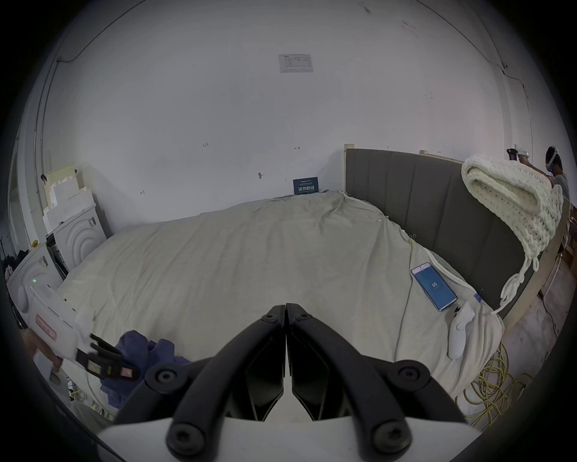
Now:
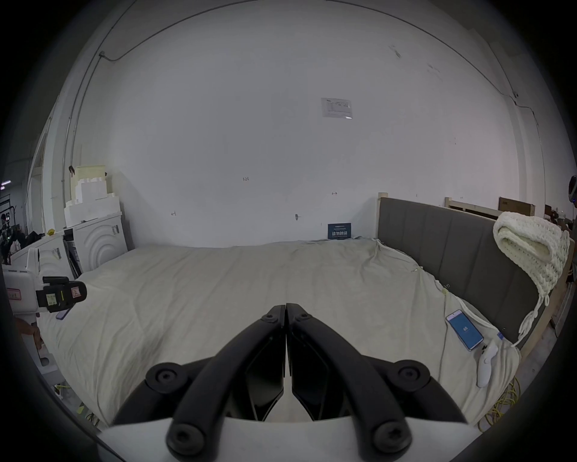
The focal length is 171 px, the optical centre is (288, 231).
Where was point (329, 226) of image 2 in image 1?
[294, 181]
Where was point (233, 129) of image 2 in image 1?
[188, 98]
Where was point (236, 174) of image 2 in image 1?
[195, 141]
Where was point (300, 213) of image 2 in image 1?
[263, 171]
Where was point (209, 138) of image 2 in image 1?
[166, 112]
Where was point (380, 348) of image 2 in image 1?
[329, 301]
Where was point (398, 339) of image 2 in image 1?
[351, 292]
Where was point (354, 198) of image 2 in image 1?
[318, 152]
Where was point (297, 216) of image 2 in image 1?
[261, 175]
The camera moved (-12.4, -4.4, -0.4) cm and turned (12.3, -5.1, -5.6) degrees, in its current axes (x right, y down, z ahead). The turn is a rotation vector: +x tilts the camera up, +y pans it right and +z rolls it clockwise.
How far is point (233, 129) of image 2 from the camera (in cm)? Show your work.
Match in image 1: (188, 98)
Lens distortion: too large to triangulate
Depth by eye ≈ 103.0 cm
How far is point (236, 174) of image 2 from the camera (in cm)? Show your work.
Match in image 1: (195, 141)
Lens distortion: too large to triangulate
Depth by eye ≈ 111.3 cm
